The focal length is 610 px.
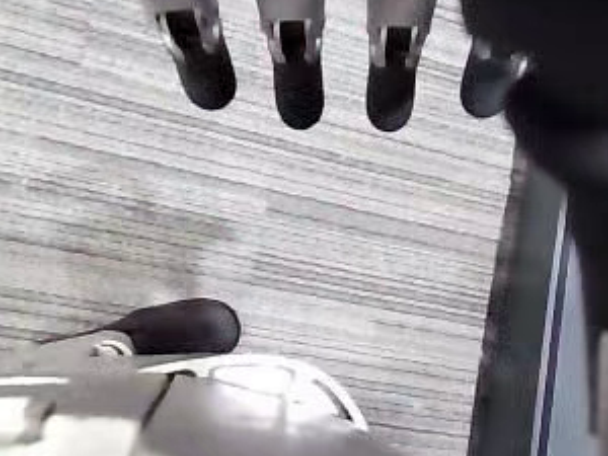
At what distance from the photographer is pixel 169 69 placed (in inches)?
24.27

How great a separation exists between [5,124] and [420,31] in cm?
51.4

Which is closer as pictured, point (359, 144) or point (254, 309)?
point (254, 309)

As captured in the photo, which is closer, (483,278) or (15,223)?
(15,223)

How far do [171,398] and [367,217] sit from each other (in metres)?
0.51

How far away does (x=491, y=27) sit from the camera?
6.7 cm

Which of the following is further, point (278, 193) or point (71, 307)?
point (278, 193)

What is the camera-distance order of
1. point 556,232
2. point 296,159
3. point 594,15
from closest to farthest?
point 594,15 < point 556,232 < point 296,159

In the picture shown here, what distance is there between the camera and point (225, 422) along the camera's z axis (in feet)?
0.43

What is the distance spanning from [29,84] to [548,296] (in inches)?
19.72

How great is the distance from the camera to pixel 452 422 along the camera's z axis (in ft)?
2.04

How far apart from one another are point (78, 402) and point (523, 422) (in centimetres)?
46.4

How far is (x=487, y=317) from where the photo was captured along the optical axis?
0.65m

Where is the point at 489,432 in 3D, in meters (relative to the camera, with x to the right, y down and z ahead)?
(0.192, 0.211, 0.606)

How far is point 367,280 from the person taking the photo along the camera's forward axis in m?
0.63

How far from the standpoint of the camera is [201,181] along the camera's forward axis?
0.61 meters

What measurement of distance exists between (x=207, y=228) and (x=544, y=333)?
328 mm

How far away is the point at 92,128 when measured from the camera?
59.6 centimetres

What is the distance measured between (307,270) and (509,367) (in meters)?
0.22

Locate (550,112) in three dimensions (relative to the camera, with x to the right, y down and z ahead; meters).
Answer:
(0.027, -0.013, 0.065)

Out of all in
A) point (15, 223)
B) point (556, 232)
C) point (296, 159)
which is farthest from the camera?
point (296, 159)

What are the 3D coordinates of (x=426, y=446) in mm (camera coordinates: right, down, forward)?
(127, 227, 613)

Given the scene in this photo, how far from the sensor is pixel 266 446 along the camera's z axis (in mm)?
119
